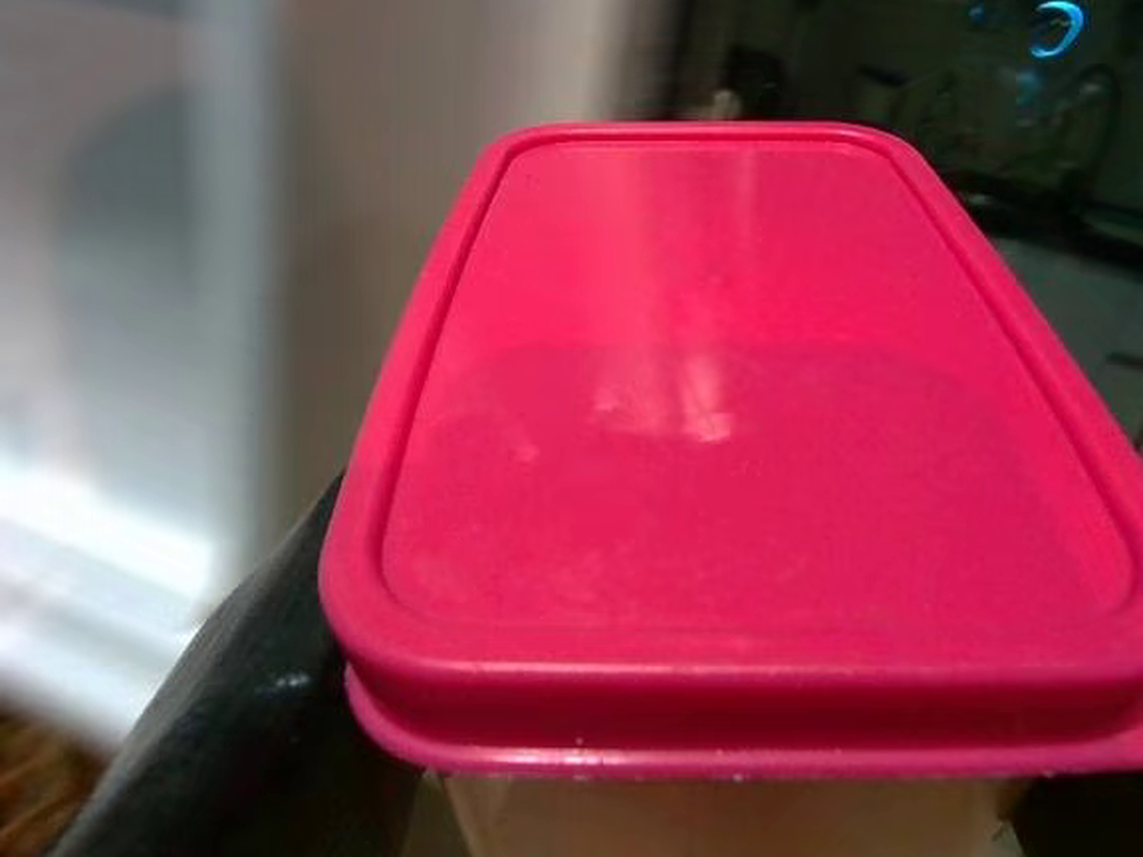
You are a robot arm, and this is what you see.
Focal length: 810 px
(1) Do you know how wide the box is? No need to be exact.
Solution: 60 mm
